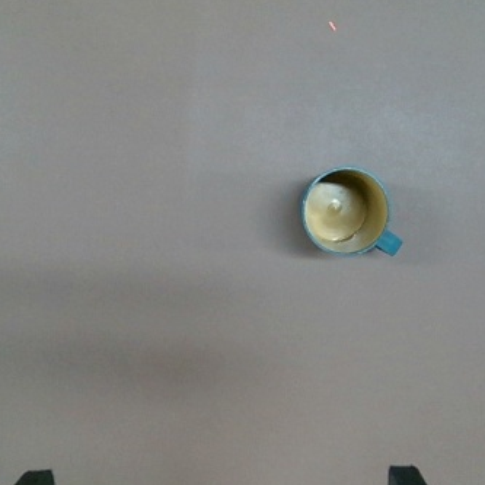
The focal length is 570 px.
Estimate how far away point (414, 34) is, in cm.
58.6
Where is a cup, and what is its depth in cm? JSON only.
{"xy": [345, 204], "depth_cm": 61.1}
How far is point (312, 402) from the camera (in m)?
0.644
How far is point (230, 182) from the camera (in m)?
0.612
